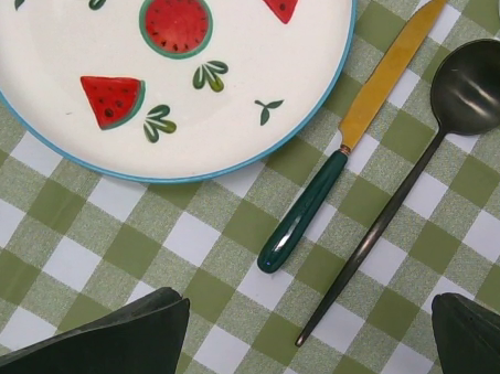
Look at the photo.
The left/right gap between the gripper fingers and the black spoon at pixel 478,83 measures 4 in to the right.
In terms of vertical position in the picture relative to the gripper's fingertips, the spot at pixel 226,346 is further down.
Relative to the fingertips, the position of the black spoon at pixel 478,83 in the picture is higher.
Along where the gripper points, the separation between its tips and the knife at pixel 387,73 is 6 in.
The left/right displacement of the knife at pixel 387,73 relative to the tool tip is 2 in to the right.
